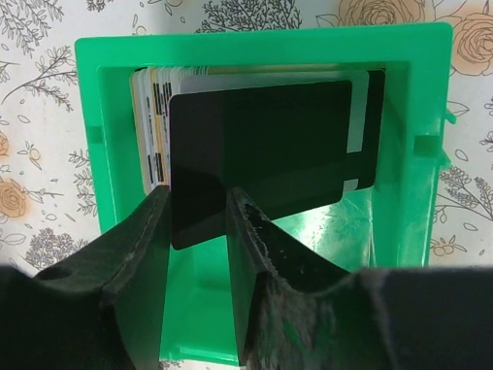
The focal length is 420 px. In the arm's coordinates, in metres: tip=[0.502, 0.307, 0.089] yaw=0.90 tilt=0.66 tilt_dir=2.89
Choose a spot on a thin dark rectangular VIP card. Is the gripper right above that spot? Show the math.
Thin dark rectangular VIP card: pixel (258, 137)
Spot straight below the gripper: (198, 193)
Gap right in the image ≈ 0.019 m
Gap up in the image ≈ 0.019 m
Image right, in the arm's axes = (cos(yaw), sin(yaw)) = (cos(0.90), sin(0.90)) = (0.622, 0.783)
Image up, in the arm's axes = (-sin(yaw), cos(yaw)) = (-0.783, 0.622)
Move = gap right × image right + gap up × image up = 0.019 × (0.622, 0.783) + 0.019 × (-0.783, 0.622) = (-0.003, 0.027) m
Goal = tip + move = (0.502, 0.307) + (-0.003, 0.027) = (0.499, 0.334) m
Length of the move = √((-0.003)² + 0.027²) = 0.027 m
Lined up (within 0.02 m)? 0.027 ≥ 0.02, so no
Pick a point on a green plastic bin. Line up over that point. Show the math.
Green plastic bin: pixel (395, 210)
Spot straight below the gripper: (198, 193)
Gap right in the image ≈ 0.065 m
Gap up in the image ≈ -0.002 m
Image right, in the arm's axes = (cos(yaw), sin(yaw)) = (cos(0.90), sin(0.90)) = (0.622, 0.783)
Image up, in the arm's axes = (-sin(yaw), cos(yaw)) = (-0.783, 0.622)
Move = gap right × image right + gap up × image up = 0.065 × (0.622, 0.783) + (-0.002) × (-0.783, 0.622) = (0.042, 0.050) m
Goal = tip + move = (0.502, 0.307) + (0.042, 0.050) = (0.544, 0.357) m
Length of the move = √(0.042² + 0.050²) = 0.065 m
Lined up already (within 0.02 m)? 0.065 ≥ 0.02, so no
